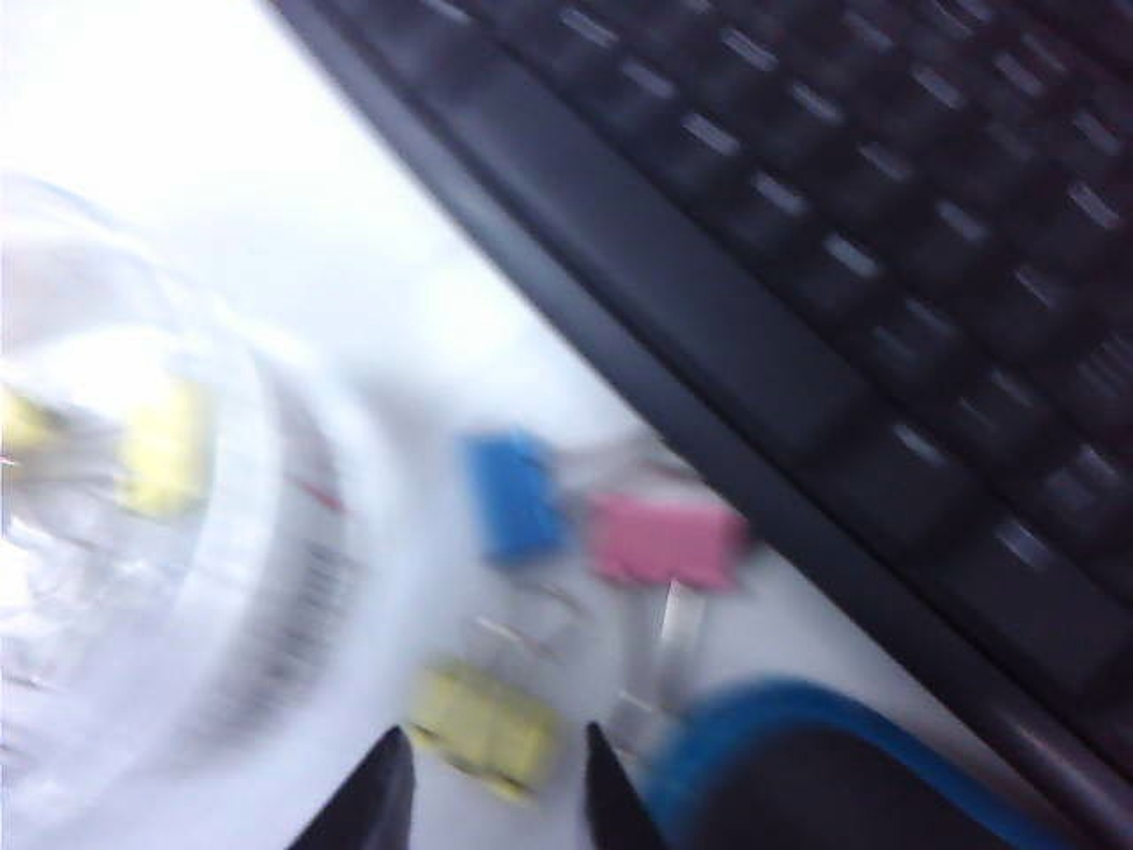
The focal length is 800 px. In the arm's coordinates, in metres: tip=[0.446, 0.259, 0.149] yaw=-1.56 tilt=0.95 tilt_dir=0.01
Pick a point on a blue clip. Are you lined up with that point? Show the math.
Blue clip: at (516, 498)
Spot straight below the gripper: (525, 744)
Gap right in the image ≈ -0.005 m
Gap up in the image ≈ 0.044 m
Image right, in the arm's axes = (cos(yaw), sin(yaw)) = (cos(-1.56), sin(-1.56)) = (0.011, -1.000)
Image up, in the arm's axes = (-sin(yaw), cos(yaw)) = (1.000, 0.011)
Move = gap right * image right + gap up * image up = -0.005 * (0.011, -1.000) + 0.044 * (1.000, 0.011) = (0.044, 0.005) m
New position = tip + move = (0.446, 0.259) + (0.044, 0.005) = (0.490, 0.264) m
Length of the move = sqrt(0.044^2 + 0.005^2) = 0.044 m
Lined up (within 0.02 m)? 0.044 >= 0.02, so no
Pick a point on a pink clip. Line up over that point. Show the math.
Pink clip: at (668, 540)
Spot straight below the gripper: (525, 744)
Gap right in the image ≈ 0.025 m
Gap up in the image ≈ 0.036 m
Image right, in the arm's axes = (cos(yaw), sin(yaw)) = (cos(-1.56), sin(-1.56)) = (0.011, -1.000)
Image up, in the arm's axes = (-sin(yaw), cos(yaw)) = (1.000, 0.011)
Move = gap right * image right + gap up * image up = 0.025 * (0.011, -1.000) + 0.036 * (1.000, 0.011) = (0.036, -0.025) m
New position = tip + move = (0.446, 0.259) + (0.036, -0.025) = (0.482, 0.234) m
Length of the move = sqrt(0.036^2 + (-0.025)^2) = 0.044 m
Lined up already (within 0.02 m)? 0.044 >= 0.02, so no
